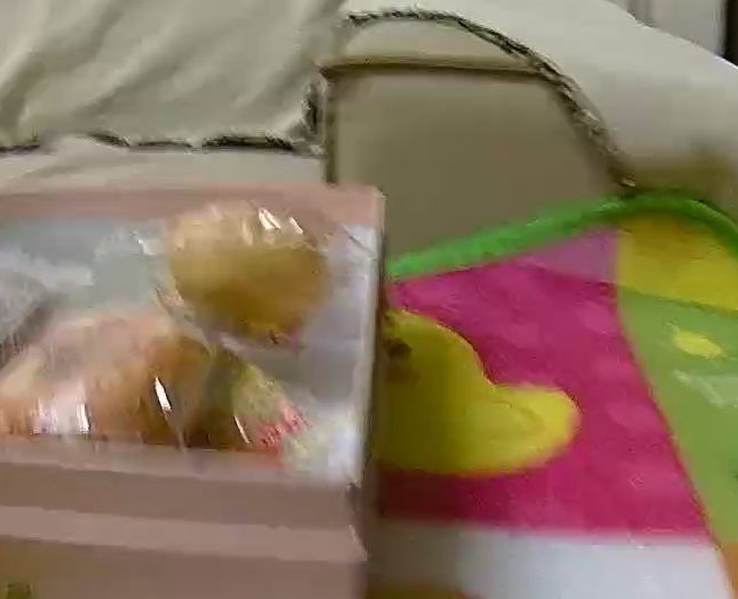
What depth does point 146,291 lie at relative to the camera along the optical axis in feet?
0.952

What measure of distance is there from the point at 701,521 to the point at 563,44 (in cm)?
25.3

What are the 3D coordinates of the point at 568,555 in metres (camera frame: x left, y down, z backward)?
(-0.062, 0.075, -0.243)

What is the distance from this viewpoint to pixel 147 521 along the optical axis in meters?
0.170

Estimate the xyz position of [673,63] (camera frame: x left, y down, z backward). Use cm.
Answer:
(-16.1, -13.0, -41.6)

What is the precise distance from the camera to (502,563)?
240mm

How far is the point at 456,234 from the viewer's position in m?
0.429

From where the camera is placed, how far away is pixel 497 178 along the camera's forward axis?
41.7cm

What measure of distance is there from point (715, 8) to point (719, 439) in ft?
1.765

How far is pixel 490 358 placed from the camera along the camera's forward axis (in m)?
0.360

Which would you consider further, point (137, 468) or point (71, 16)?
point (71, 16)

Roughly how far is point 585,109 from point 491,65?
0.162 feet

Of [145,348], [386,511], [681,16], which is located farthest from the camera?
[681,16]

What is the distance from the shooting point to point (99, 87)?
1.009 meters

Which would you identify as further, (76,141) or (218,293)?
(76,141)

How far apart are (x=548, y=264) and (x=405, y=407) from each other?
145 mm

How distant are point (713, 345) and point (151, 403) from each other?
0.293 metres

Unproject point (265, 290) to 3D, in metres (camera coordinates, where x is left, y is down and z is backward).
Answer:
(0.035, -0.003, -0.287)

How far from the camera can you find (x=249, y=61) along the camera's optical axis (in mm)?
993

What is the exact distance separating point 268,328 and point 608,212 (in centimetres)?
20.8

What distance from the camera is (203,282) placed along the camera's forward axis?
0.283 meters

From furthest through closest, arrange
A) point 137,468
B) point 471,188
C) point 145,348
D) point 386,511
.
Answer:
point 471,188 > point 386,511 > point 145,348 > point 137,468

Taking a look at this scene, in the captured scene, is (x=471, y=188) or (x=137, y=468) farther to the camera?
(x=471, y=188)
